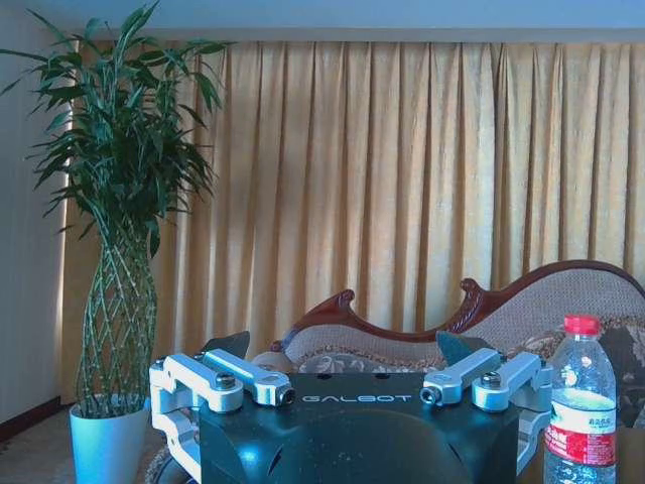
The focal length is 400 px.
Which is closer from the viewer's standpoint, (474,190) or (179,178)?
(179,178)

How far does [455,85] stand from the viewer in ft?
7.657

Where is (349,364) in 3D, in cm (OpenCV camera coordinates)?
(9.9, 46.4, 156.8)

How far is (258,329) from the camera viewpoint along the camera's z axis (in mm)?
2404

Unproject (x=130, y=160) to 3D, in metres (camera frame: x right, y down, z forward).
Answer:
(-0.824, -0.368, 1.679)

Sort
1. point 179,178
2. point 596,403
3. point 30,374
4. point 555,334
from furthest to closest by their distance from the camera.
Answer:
point 30,374 → point 179,178 → point 555,334 → point 596,403

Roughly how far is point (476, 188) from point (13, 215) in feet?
8.413

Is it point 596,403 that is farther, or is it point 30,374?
point 30,374

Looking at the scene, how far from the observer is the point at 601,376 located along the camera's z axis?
0.409m

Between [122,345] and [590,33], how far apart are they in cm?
287.1

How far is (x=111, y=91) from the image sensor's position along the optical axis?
166.1 centimetres

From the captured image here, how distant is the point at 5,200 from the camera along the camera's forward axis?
80.96 inches

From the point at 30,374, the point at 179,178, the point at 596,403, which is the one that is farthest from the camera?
the point at 30,374

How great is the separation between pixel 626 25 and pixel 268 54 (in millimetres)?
1924

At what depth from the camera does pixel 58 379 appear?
2472 millimetres

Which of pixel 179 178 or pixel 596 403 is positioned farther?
pixel 179 178

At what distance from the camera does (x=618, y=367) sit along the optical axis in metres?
1.455

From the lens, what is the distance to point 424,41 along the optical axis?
2341 millimetres

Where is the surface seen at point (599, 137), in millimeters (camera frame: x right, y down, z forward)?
(1615, -644, 2311)

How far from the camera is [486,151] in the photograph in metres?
2.294

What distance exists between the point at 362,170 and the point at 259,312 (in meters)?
1.057

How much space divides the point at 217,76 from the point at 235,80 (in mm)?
114

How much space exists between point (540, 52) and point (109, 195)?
2.481 meters
